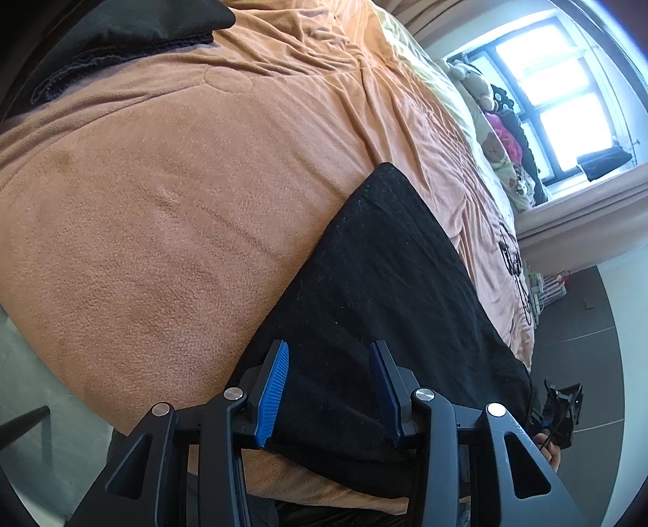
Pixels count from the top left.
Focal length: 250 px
Prompt: Checking: how far is the point at (474, 377) from my camera right now? No need to be exact. Spell it out.
Response: twenty-six centimetres

Prompt: Seen from the camera, which is farther off, the point at (165, 246) or the point at (492, 233)?
Response: the point at (492, 233)

Prompt: More than 9.5 centimetres between the camera and the point at (448, 363)? Return a boolean.
Response: true

Prompt: farther from camera: the point at (449, 324) or the point at (293, 476)?
Response: the point at (449, 324)

Prompt: distance from camera to the point at (217, 353)? No need to be exact. Spell it out.
Response: twelve centimetres

Prompt: So how far is the point at (293, 476) from the point at (217, 353)? No need to be exact. Spell it out.
Response: nine centimetres

Prompt: If I drew a straight line from the point at (492, 233) to the point at (165, 246), how long would it be? No need to be exact. Spell it out.
Response: sixty-nine centimetres

